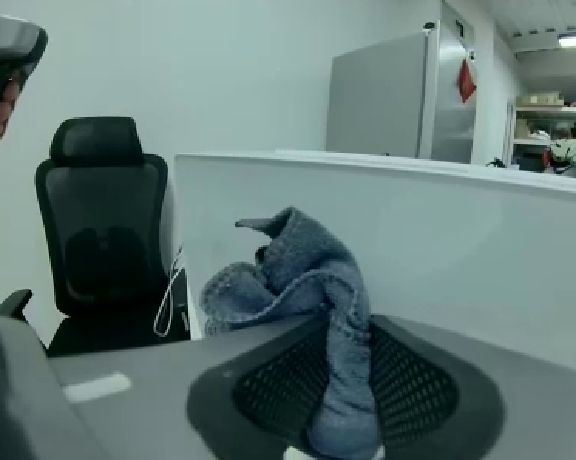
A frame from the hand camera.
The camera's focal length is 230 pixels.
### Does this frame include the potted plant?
No.

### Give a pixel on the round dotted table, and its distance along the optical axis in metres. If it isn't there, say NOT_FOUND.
NOT_FOUND

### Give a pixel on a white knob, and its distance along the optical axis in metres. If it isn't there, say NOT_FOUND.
NOT_FOUND

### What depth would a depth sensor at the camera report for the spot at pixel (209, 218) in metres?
0.195 metres.

